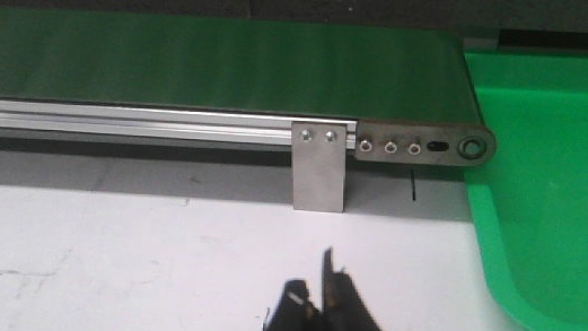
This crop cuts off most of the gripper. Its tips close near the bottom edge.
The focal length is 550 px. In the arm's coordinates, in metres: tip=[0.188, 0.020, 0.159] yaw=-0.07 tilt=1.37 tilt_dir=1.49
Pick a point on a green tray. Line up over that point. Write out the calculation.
Green tray: at (572, 203)
Going straight down, the gripper lands: below the picture
Error right in the picture ≈ 0.174 m
Error up in the picture ≈ 0.227 m
Picture right, in the arm's axes = (cos(yaw), sin(yaw)) = (cos(-0.07), sin(-0.07)) = (0.998, -0.070)
Picture up, in the arm's axes = (-sin(yaw), cos(yaw)) = (0.070, 0.998)
Move = error right × picture right + error up × picture up = 0.174 × (0.998, -0.070) + 0.227 × (0.070, 0.998) = (0.190, 0.214) m
New position = tip + move = (0.188, 0.020) + (0.190, 0.214) = (0.378, 0.234) m
Distance to move = √(0.190² + 0.214²) = 0.286 m
Lined up before the move (within 0.02 m)? 0.286 ≥ 0.02, so no
